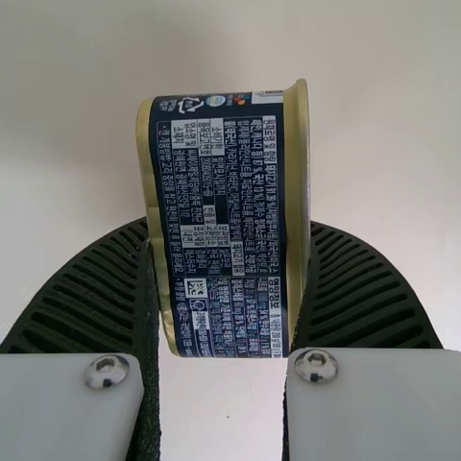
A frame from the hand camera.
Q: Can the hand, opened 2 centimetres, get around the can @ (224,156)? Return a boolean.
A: false
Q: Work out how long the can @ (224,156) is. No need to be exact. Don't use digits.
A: eight centimetres
